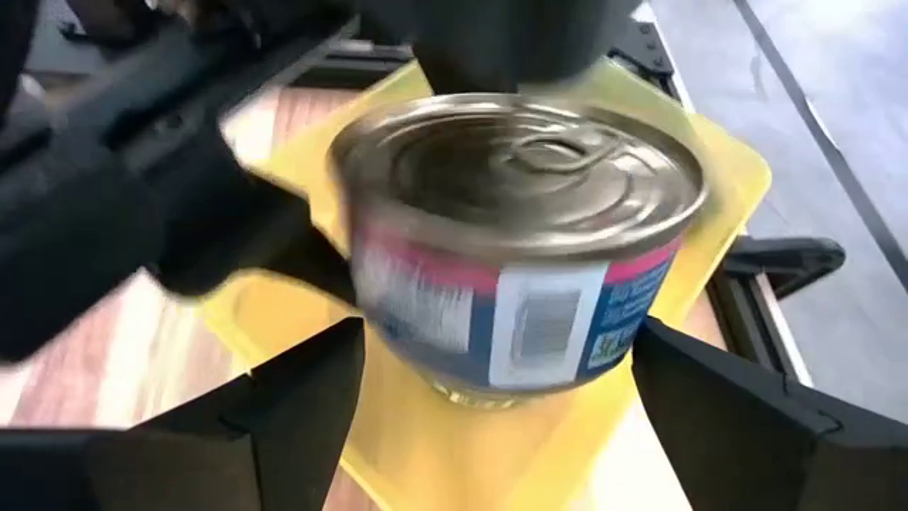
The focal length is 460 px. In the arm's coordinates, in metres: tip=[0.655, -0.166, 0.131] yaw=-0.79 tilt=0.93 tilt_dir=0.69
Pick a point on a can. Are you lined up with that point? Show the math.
Can: at (528, 291)
Where the gripper would land if lowered straight down: (500, 336)
Offset right in the image ≈ -0.001 m
Offset up in the image ≈ -0.006 m (measured in the arm's xy plane; from this camera angle, the point appears above the landing spot)
Image right, in the arm's axes = (cos(yaw), sin(yaw)) = (cos(-0.79), sin(-0.79)) = (0.704, -0.710)
Image up, in the arm's axes = (-sin(yaw), cos(yaw)) = (0.710, 0.704)
Move = offset right × image right + offset up × image up = -0.001 × (0.704, -0.710) + (-0.006) × (0.710, 0.704) = (-0.005, -0.004) m
Goal = tip + move = (0.655, -0.166) + (-0.005, -0.004) = (0.650, -0.170) m
Length of the move = √((-0.005)² + (-0.004)²) = 0.006 m
Lined up (within 0.02 m)? 0.006 < 0.02, so yes
